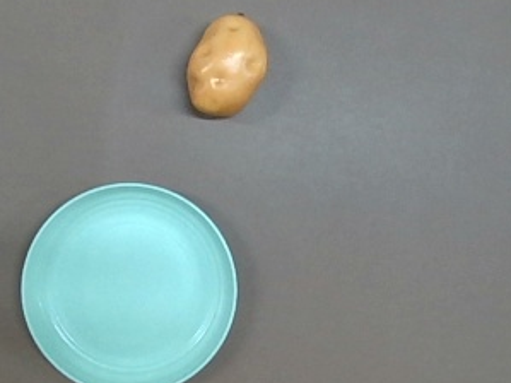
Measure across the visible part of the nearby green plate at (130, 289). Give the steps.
Physical size ≈ 19.8 cm
Edge pixels: (21, 289), (236, 289)
Apparent size = 236 - 21 = 215 px
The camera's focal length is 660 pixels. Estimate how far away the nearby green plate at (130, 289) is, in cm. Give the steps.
Distance = focal length * physical size / apparent size = 660 * 19.8 / 215 = 60.8 cm
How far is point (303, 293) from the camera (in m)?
0.63
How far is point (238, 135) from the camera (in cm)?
62.5
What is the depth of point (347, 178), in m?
0.63
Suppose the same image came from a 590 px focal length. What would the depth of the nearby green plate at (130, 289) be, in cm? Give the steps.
Distance = focal length * physical size / apparent size = 590 * 19.8 / 215 = 54.3 cm
